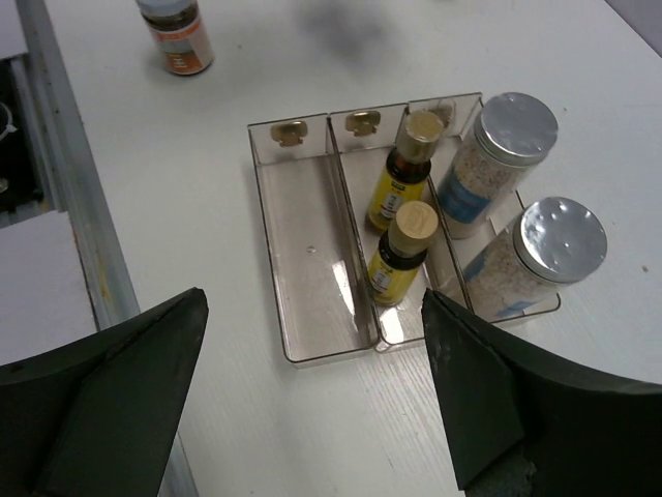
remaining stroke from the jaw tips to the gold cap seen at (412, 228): 9 centimeters.
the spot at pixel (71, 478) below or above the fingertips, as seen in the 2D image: Below.
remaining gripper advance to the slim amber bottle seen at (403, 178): 17 centimeters.
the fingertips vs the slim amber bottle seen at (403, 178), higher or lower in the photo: Lower.
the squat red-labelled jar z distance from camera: 42 centimeters.
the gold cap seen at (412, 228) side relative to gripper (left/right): Right.
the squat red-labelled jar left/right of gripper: Left.
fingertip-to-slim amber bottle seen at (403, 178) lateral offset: Right: 6 centimeters.
